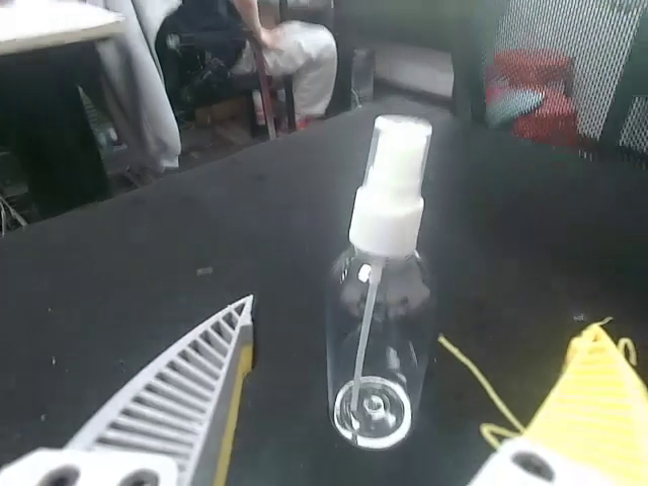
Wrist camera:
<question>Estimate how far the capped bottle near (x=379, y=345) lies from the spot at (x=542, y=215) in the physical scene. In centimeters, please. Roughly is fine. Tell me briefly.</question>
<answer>Going straight from the spot at (x=542, y=215) to the capped bottle near (x=379, y=345) covers 26 centimeters.</answer>
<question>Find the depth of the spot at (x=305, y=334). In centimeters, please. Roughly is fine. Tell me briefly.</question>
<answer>Looking through the camera, the spot at (x=305, y=334) is about 28 centimeters away.</answer>
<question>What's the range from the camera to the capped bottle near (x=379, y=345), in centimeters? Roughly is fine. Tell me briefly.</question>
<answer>The capped bottle near (x=379, y=345) sits 17 centimeters from the camera.</answer>
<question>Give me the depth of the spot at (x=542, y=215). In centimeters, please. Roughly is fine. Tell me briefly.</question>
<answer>Seen from the camera, the spot at (x=542, y=215) lies at a depth of 37 centimeters.</answer>
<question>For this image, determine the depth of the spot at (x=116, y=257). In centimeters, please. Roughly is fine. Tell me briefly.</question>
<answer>The camera sees the spot at (x=116, y=257) at a depth of 35 centimeters.</answer>
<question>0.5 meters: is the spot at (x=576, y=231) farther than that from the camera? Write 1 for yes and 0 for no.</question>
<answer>0</answer>
